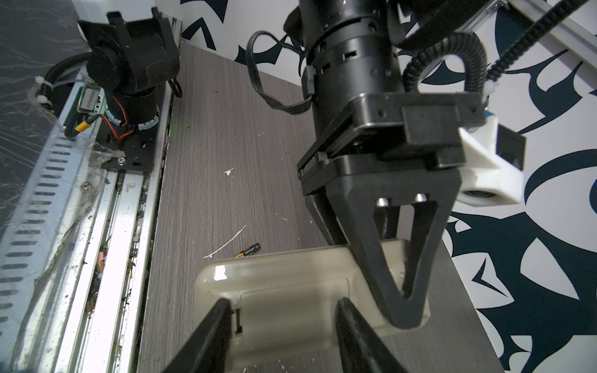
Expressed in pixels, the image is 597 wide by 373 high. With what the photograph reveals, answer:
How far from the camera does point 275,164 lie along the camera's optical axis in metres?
0.437

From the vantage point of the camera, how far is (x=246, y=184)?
383 millimetres

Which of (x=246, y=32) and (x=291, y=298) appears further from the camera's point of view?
(x=246, y=32)

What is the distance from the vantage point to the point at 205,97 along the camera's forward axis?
43.8 cm

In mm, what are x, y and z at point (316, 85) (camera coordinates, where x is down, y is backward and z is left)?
(-62, -134, -20)

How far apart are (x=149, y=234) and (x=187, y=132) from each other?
0.182m

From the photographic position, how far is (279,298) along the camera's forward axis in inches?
3.89

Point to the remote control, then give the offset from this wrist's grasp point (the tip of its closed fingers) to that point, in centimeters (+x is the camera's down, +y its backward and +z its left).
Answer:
(290, 275), offset (-1.0, -1.0, -0.4)

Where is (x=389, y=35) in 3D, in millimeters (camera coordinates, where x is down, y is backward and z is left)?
(-82, -120, -60)

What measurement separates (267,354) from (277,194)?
312 millimetres

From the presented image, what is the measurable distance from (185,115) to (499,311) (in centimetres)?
82.7

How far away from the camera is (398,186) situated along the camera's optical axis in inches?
4.01

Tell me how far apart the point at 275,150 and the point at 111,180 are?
282 millimetres

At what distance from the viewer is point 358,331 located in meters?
0.071

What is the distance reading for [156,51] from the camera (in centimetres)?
24.8

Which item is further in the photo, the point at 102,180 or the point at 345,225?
the point at 102,180

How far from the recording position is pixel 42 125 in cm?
27.7

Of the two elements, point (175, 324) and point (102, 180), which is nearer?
point (175, 324)
